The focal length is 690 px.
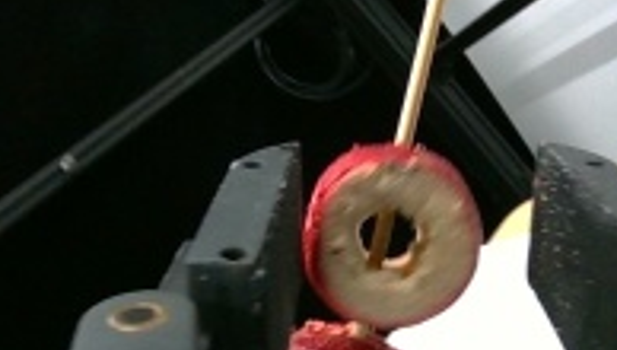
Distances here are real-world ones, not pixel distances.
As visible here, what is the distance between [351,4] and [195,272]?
1.444 meters

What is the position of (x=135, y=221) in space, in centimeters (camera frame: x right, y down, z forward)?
(-32.0, 8.6, 132.1)

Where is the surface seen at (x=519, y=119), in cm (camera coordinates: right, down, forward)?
(56.2, -14.7, 178.7)

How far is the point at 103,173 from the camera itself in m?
1.306

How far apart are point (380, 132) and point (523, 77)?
430 mm

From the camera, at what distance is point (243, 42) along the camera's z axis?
1.459m

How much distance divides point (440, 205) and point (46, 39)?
1.338 meters

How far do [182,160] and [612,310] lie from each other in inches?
52.61

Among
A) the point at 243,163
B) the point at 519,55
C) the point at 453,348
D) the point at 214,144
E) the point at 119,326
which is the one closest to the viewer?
the point at 119,326

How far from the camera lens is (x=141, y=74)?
137.9 cm

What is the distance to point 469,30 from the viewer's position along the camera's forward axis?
1.369 metres

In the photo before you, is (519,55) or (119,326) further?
(519,55)

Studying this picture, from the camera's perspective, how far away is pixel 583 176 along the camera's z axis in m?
0.088

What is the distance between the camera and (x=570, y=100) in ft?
5.420

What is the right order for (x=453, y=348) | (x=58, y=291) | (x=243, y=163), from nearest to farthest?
(x=243, y=163) → (x=453, y=348) → (x=58, y=291)

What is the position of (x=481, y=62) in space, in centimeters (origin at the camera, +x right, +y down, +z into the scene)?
(45.5, -29.5, 176.8)

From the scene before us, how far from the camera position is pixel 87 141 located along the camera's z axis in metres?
1.287

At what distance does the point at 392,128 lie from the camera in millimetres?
1579

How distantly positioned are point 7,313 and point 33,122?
1.103ft

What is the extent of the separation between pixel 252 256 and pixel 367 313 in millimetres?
36

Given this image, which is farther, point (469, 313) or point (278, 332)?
point (469, 313)

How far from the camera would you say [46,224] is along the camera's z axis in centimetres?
124.8

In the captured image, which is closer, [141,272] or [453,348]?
[453,348]
